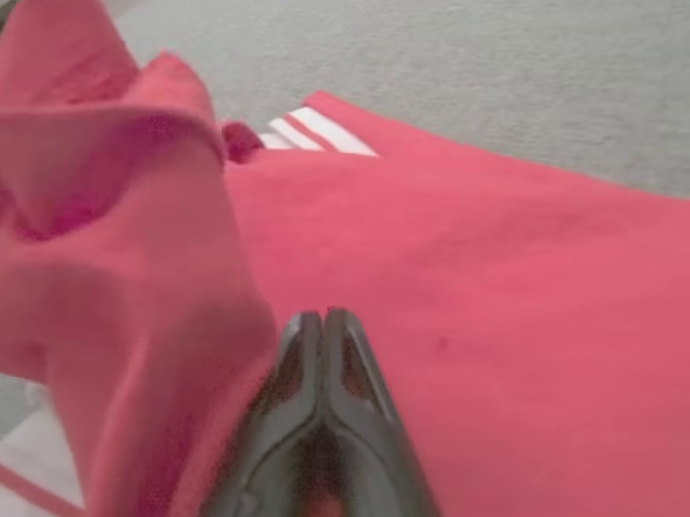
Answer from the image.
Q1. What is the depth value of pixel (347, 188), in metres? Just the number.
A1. 0.134

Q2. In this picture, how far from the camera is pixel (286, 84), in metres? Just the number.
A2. 0.253

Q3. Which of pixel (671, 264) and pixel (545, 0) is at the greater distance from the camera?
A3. pixel (545, 0)

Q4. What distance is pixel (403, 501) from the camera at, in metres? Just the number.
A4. 0.065

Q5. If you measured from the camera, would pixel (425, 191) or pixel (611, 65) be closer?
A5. pixel (425, 191)

